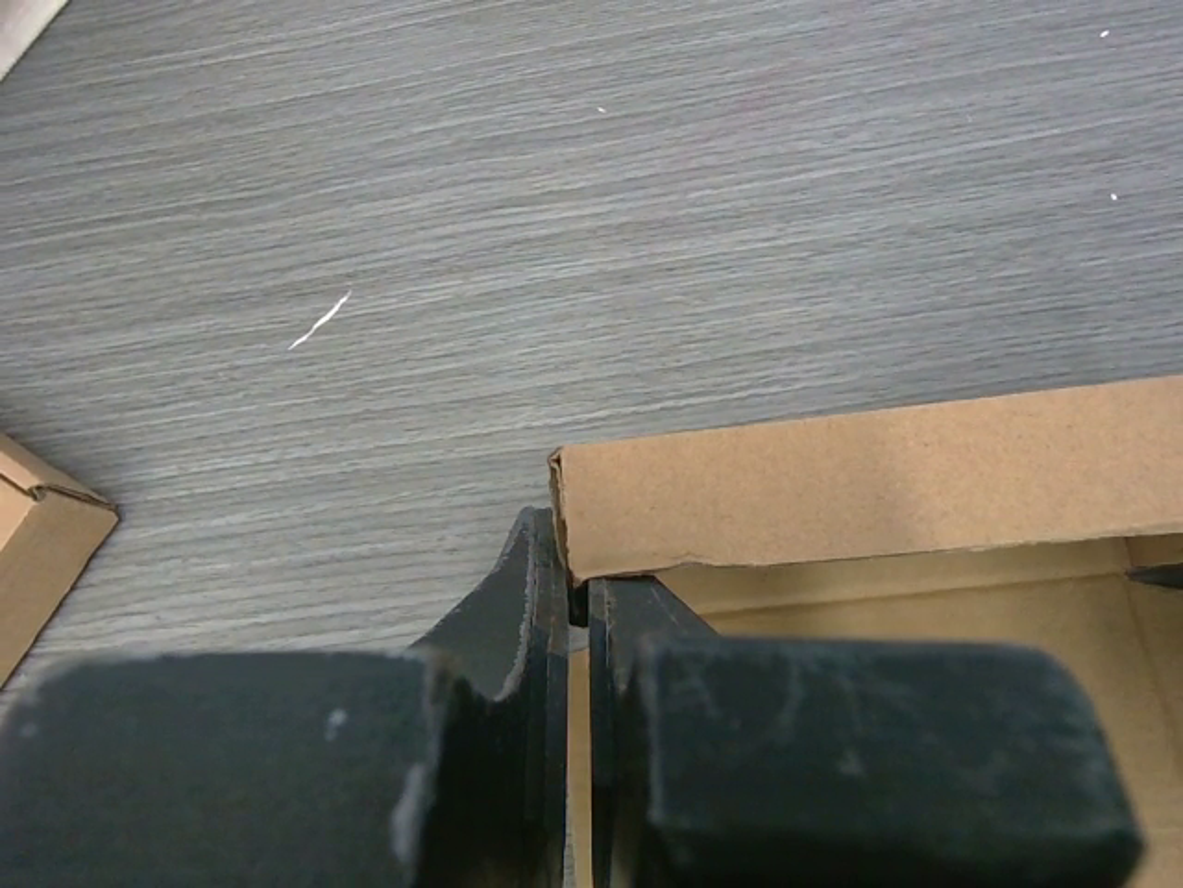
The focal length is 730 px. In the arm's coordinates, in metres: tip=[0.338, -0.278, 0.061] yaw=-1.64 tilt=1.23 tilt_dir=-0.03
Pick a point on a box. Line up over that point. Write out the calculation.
Box: pixel (991, 518)
Going straight down, the gripper lands at: (577, 536)
Offset right in the image ≈ 0.067 m
Offset up in the image ≈ -0.007 m (measured in the arm's xy plane; from this camera angle, the point appears above the landing spot)
Image right, in the arm's axes = (cos(yaw), sin(yaw)) = (cos(-1.64), sin(-1.64)) = (-0.069, -0.998)
Image up, in the arm's axes = (-sin(yaw), cos(yaw)) = (0.998, -0.069)
Move = offset right × image right + offset up × image up = 0.067 × (-0.069, -0.998) + (-0.007) × (0.998, -0.069) = (-0.012, -0.066) m
Goal = tip + move = (0.338, -0.278) + (-0.012, -0.066) = (0.326, -0.344) m
Distance to move = √((-0.012)² + (-0.066)²) = 0.067 m
Lined up before moving (within 0.02 m)? 0.067 ≥ 0.02, so no
